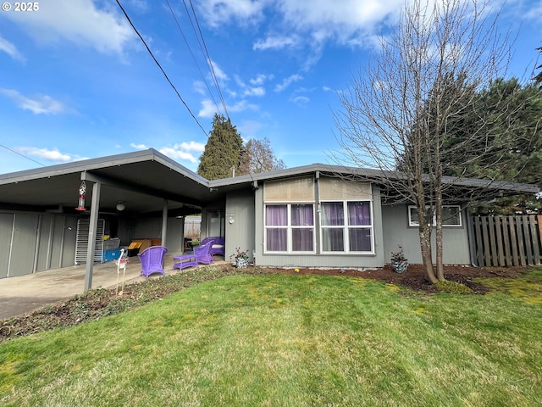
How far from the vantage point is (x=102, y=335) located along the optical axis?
3.18m

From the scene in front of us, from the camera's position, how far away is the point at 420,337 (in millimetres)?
2996

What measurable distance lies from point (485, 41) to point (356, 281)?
5.91m

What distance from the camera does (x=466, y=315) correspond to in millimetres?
3621

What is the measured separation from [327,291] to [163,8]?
7.10 m

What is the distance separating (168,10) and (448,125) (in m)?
7.49

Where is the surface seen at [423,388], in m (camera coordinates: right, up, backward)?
(1.34, -1.63, -2.06)

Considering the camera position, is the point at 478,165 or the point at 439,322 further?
the point at 478,165

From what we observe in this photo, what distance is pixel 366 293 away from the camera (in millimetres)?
4824

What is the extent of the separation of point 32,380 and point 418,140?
23.5ft

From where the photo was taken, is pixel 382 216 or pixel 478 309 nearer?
pixel 478 309

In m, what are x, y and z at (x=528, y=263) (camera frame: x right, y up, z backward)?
(7.98, -1.85, -7.26)

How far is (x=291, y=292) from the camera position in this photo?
195 inches

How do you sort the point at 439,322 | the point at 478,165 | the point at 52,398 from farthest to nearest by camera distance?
the point at 478,165, the point at 439,322, the point at 52,398

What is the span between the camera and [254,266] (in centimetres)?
780

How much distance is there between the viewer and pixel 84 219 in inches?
390

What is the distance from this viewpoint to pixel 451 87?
5.17m

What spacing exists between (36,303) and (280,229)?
19.2ft

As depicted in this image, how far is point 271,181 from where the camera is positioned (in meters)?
7.79

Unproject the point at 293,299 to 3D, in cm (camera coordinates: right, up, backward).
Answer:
(44, -187, -455)

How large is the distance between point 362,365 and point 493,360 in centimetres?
141

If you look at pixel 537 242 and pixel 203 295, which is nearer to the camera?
pixel 203 295

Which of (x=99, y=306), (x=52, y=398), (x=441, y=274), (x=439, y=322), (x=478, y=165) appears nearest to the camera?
(x=52, y=398)
